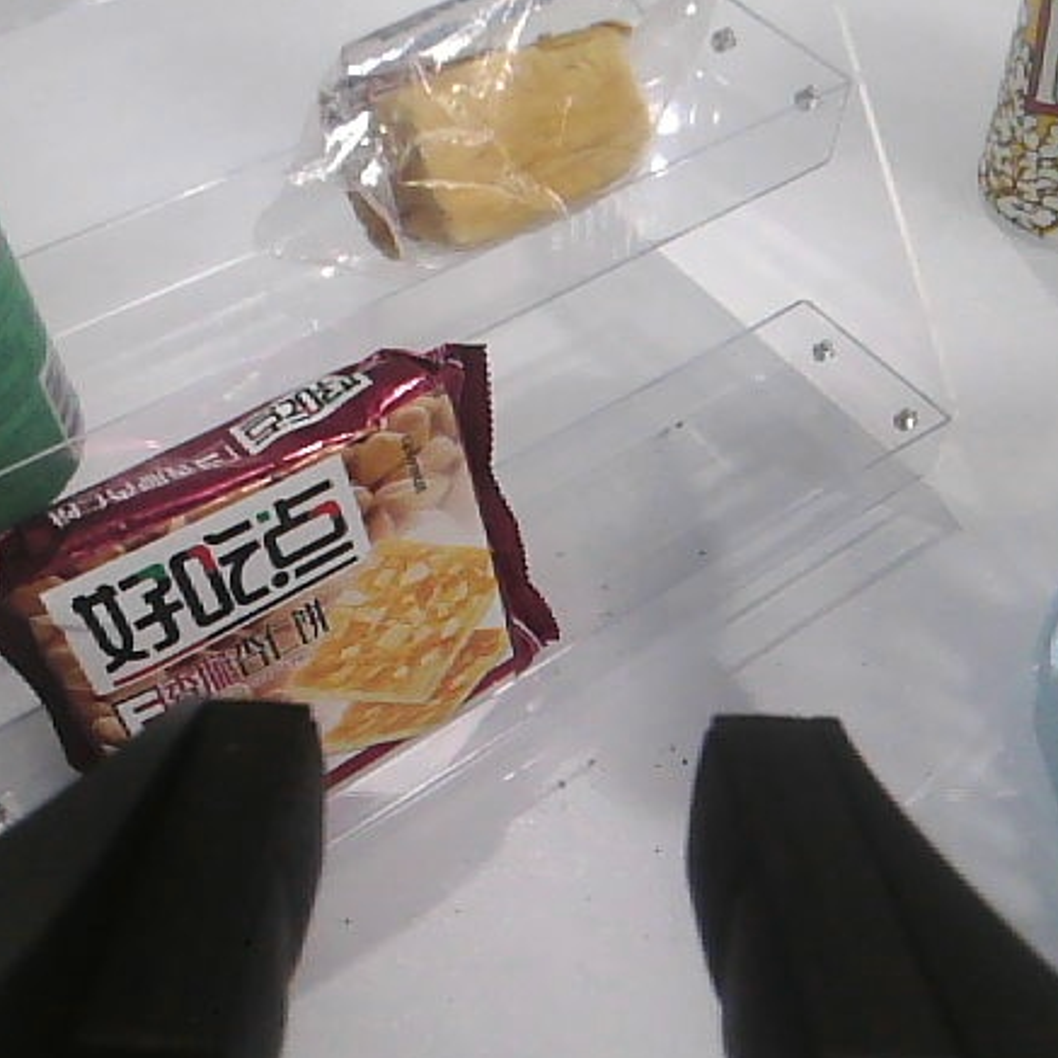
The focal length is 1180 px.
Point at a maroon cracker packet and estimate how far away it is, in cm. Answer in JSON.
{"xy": [323, 550], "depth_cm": 32.2}
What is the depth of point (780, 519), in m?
0.451
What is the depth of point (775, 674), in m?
0.410
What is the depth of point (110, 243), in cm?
55.6
